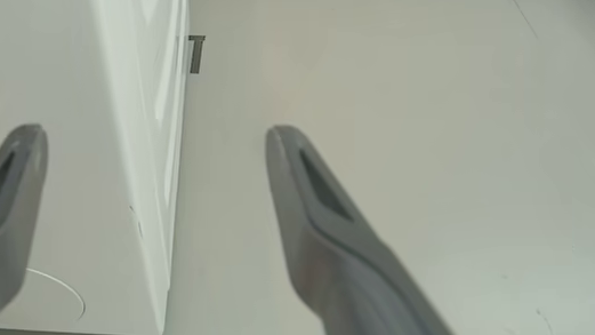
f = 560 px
Q1. What's the distance from my viewpoint to the point at <311, 330>? Measure in meters. Number only.
A1. 0.472

Q2. ok so the point at <137, 240> and the point at <21, 232>, which one is further away from the camera in this shot
A2. point at <137, 240>

Q3. In terms of distance from the camera, by what margin does the point at <212, 182> exceed the point at <101, 181>? Measure in meters. Number only.
A3. 0.278

Q4. Taking 0.7 m as the threshold, is the point at <556, 318> beyond it from the camera?
A4. No

Q5. What's the distance to the point at <99, 322> from the camera position? Measure in meters. Number only.
A5. 0.398

